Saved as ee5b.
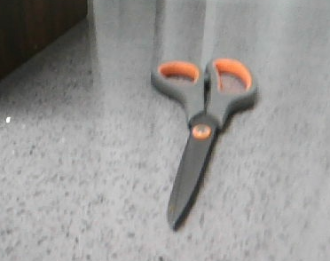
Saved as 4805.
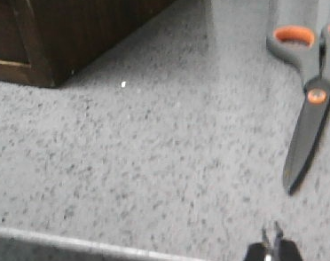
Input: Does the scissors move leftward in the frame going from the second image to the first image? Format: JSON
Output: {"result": "yes"}
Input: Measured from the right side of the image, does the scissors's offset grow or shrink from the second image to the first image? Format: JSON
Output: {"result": "grow"}
